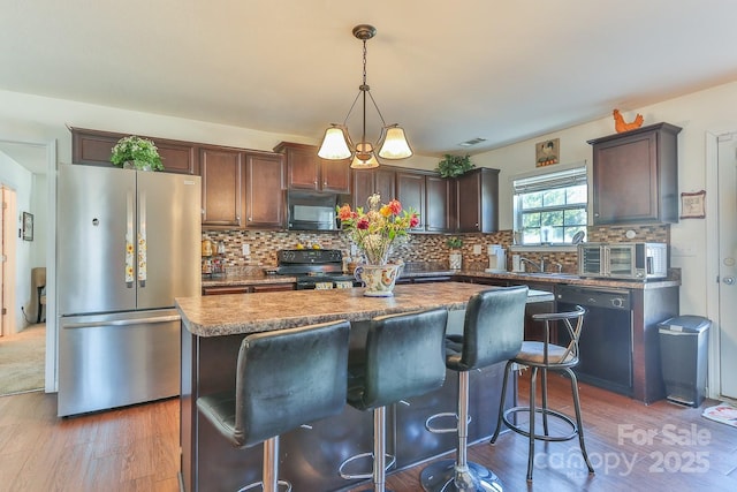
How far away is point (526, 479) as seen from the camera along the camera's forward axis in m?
2.01

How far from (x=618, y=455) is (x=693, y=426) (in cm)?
82

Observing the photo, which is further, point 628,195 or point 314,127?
point 314,127

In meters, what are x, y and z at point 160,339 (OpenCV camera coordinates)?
(-1.65, 0.74, 3.10)

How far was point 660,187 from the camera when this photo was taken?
322 cm

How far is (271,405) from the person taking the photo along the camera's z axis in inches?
47.2

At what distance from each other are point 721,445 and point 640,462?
634 millimetres

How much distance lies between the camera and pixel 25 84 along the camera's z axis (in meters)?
3.08

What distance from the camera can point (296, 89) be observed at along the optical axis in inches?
125

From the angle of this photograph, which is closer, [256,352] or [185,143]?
[256,352]

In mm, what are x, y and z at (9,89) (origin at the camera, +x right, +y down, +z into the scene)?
(-2910, -1271, 3172)

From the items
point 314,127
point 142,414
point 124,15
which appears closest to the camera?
point 124,15

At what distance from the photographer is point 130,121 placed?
3.66 metres

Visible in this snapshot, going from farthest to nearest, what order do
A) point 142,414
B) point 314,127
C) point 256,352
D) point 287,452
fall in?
point 314,127, point 142,414, point 287,452, point 256,352

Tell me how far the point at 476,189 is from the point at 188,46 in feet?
11.7

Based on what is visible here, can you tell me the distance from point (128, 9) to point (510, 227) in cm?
427

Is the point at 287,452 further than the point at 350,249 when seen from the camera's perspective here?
No

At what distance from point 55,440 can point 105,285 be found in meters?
1.04

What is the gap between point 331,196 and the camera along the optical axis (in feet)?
14.9

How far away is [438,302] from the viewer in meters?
1.91

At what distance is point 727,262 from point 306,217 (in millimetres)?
3742

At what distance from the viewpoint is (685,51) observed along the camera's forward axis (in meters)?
2.58

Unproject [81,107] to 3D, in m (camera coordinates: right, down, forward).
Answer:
(-2.55, -1.23, 3.47)
